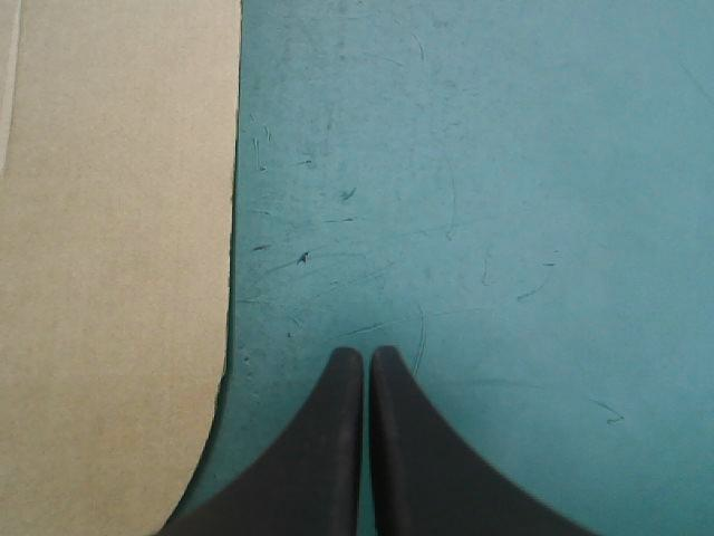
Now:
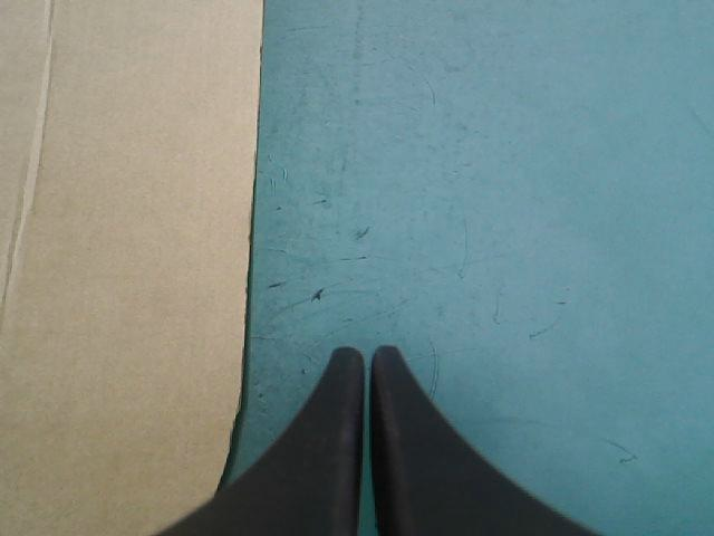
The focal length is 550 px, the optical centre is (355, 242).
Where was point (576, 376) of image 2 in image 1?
[563, 338]
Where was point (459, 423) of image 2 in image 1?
[445, 385]
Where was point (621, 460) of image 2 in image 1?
[608, 420]
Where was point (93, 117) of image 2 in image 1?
[66, 74]
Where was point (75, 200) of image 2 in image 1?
[49, 160]
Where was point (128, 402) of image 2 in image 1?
[110, 366]
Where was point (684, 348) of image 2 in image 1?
[672, 309]
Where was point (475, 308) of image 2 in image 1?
[463, 270]
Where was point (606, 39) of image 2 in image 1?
out of view
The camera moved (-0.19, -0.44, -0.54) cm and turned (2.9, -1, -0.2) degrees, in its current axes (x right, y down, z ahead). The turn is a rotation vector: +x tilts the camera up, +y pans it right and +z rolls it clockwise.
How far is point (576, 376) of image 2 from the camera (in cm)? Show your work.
In image 1: (563, 338)
Lens distortion: small
Corrected for the turn = (563, 338) rotated by (-2.9, 1, 0.2) degrees = (576, 368)
Shift in y = 368 - 376 = -8 px, too small to triangulate
Depth ~ 22.4 cm
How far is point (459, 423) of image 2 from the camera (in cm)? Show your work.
In image 1: (445, 385)
Lens distortion: small
Corrected for the turn = (445, 385) rotated by (-2.9, 1, 0.2) degrees = (456, 416)
Shift in y = 416 - 423 = -7 px, too small to triangulate
Depth ~ 22.0 cm
